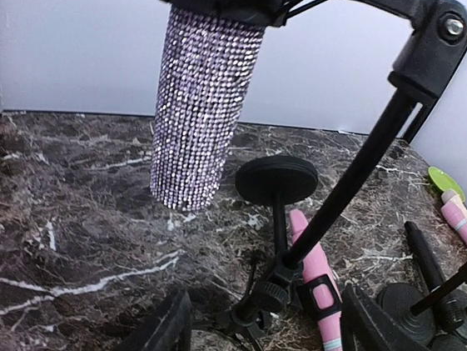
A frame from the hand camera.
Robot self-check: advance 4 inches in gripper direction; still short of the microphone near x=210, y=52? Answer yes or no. no
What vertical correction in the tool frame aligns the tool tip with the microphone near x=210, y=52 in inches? 3.1 up
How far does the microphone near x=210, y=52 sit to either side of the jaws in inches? 0.8 to the left
